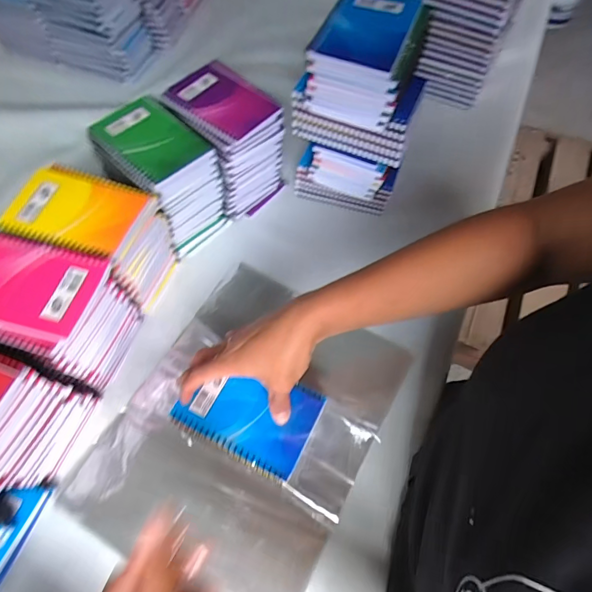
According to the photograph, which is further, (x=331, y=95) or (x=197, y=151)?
(x=197, y=151)

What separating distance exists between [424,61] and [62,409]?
0.701 meters

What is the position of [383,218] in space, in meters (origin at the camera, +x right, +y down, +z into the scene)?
(0.125, -0.110, 0.569)

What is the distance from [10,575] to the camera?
0.371m

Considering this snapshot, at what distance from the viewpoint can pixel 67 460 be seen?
413mm

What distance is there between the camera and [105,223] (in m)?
0.398

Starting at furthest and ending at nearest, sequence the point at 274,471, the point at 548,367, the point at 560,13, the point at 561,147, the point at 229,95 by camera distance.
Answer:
the point at 560,13
the point at 561,147
the point at 229,95
the point at 274,471
the point at 548,367

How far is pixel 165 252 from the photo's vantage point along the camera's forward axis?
1.602ft

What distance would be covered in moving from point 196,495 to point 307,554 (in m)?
0.123

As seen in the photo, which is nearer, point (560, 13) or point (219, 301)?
point (219, 301)

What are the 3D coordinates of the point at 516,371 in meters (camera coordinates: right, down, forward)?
(0.138, 0.047, 0.249)

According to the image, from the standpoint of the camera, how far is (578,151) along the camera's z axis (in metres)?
1.525

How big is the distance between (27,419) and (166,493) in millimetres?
148

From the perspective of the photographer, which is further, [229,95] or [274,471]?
[229,95]

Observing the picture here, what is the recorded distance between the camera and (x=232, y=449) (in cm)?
37.5

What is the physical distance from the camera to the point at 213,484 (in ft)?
1.349

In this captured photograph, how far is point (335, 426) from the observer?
1.462 ft

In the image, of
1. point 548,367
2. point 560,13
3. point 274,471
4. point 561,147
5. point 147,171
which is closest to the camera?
point 548,367

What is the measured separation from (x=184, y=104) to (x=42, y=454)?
409 mm

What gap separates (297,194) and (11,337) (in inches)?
15.37

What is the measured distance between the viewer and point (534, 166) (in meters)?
1.516

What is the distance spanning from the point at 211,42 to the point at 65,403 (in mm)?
755

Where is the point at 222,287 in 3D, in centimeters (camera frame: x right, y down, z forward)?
(-9.4, -1.1, 51.3)
